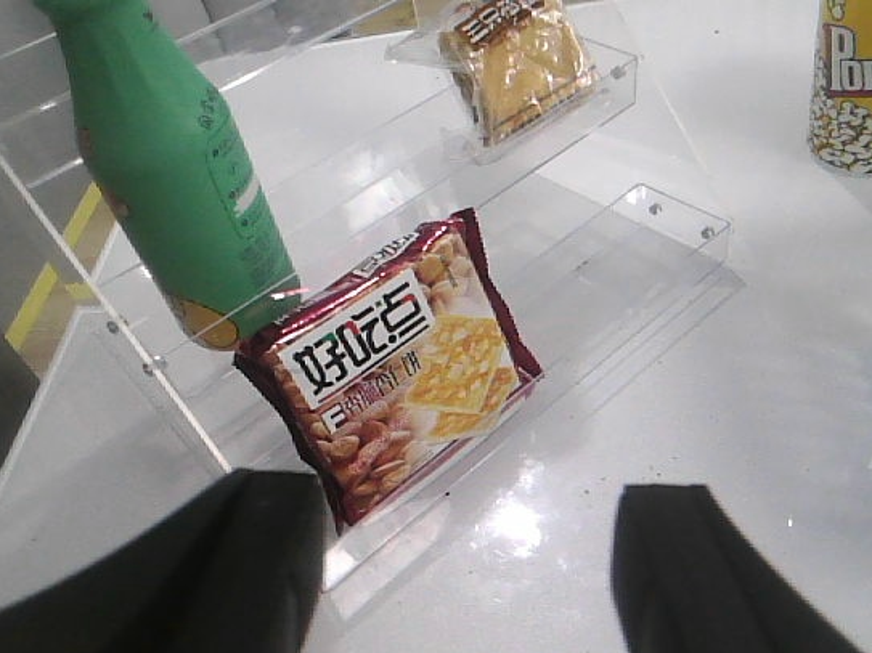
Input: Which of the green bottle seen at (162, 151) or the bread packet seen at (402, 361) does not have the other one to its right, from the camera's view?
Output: The bread packet.
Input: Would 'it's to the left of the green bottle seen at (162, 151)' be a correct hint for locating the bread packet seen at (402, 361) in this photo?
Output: No.
